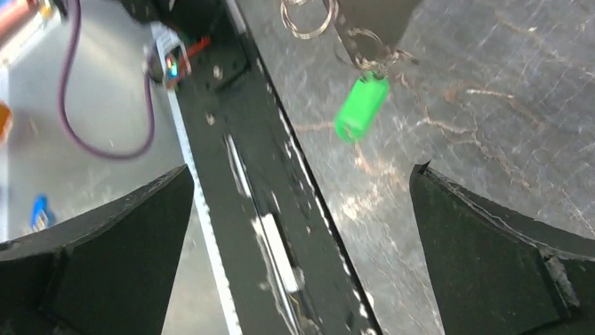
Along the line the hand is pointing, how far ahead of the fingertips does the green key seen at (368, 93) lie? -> About 8.5 cm, forward only.
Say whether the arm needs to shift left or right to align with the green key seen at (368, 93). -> Confirmed: right.
